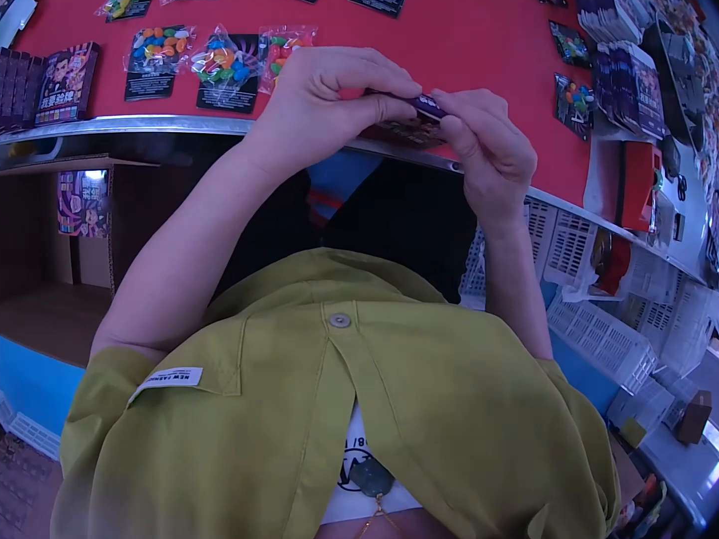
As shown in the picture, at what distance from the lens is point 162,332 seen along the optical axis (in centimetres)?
19.2

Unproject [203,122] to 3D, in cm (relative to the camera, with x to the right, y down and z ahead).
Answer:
(-14.4, -14.0, 23.7)

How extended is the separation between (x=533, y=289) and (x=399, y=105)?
216 millimetres

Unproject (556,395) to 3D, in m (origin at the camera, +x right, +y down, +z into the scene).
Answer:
(0.141, 0.087, 0.168)

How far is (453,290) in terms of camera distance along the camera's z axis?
47.1 cm

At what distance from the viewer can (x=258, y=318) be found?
0.599 ft

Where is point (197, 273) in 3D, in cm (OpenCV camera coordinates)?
(-11.9, 0.4, 20.3)

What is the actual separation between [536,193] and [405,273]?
194mm

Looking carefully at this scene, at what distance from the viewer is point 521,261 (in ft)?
0.833

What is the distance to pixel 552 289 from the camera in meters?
1.202

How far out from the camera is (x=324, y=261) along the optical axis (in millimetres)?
296

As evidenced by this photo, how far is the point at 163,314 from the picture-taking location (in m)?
0.191

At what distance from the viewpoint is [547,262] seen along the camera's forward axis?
0.927 metres

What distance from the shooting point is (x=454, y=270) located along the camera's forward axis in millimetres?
499
